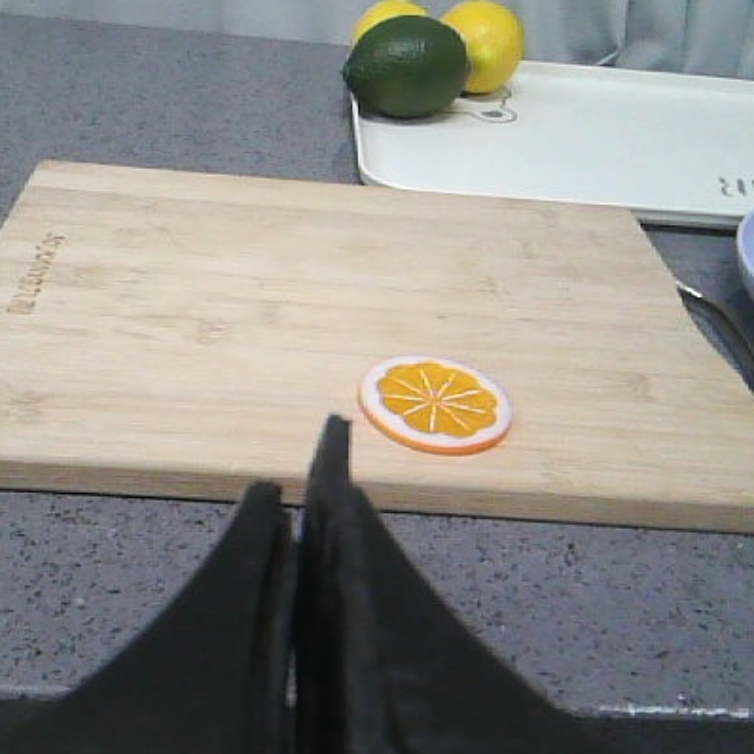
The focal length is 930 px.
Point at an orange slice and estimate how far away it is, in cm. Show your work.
Location: (436, 406)
Endpoints: (361, 386), (510, 424)
Apparent size = sqrt((510 - 361)^2 + (424 - 386)^2) = 154 px
True size ≈ 5.7 cm
Distance from the camera = focal length * true size / apparent size = 930 * 5.7 / 154 = 34.4 cm
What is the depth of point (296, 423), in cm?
34.2
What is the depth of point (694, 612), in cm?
30.5
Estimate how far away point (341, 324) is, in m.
0.40
